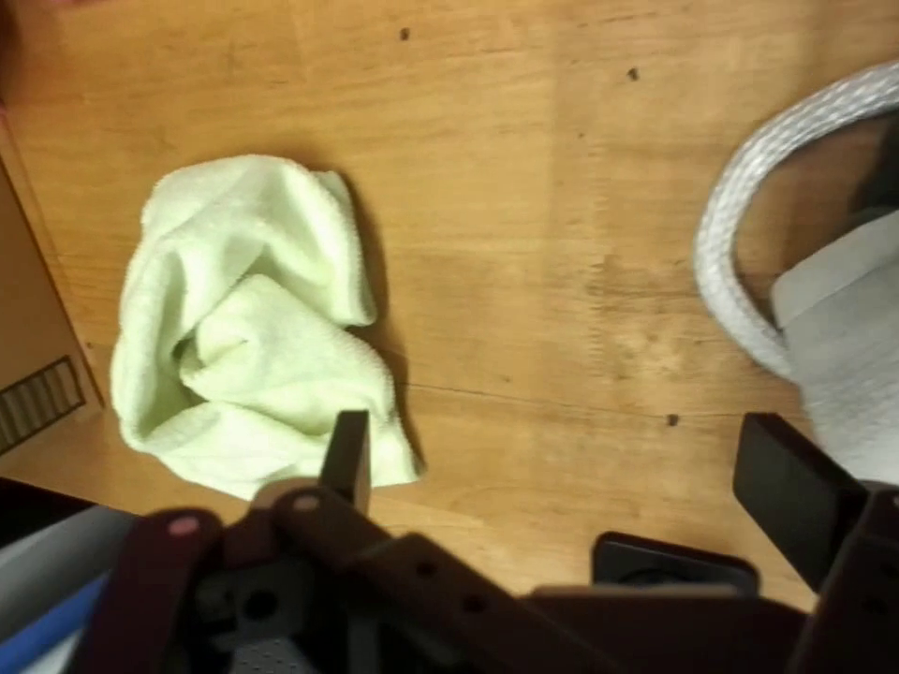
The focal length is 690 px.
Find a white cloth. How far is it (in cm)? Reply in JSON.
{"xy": [242, 366], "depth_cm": 30.8}
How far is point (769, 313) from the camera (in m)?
0.262
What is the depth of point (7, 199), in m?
0.418
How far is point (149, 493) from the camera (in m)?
0.511
